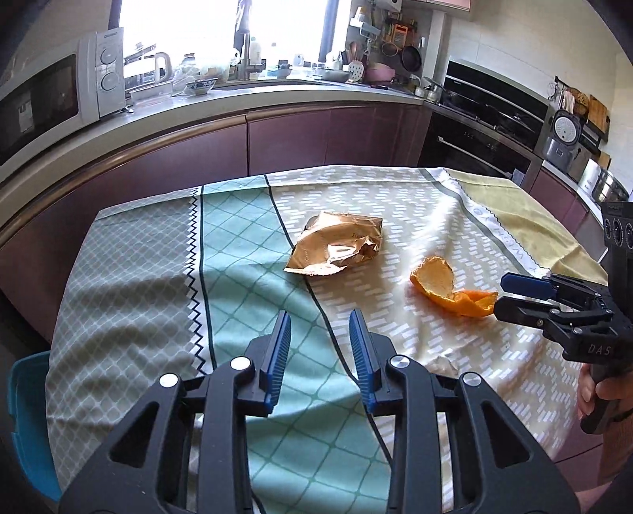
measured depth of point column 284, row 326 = 10.8 centimetres
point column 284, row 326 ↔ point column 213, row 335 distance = 7.6 centimetres
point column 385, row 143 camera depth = 118.7 centimetres
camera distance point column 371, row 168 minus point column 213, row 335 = 21.2 centimetres
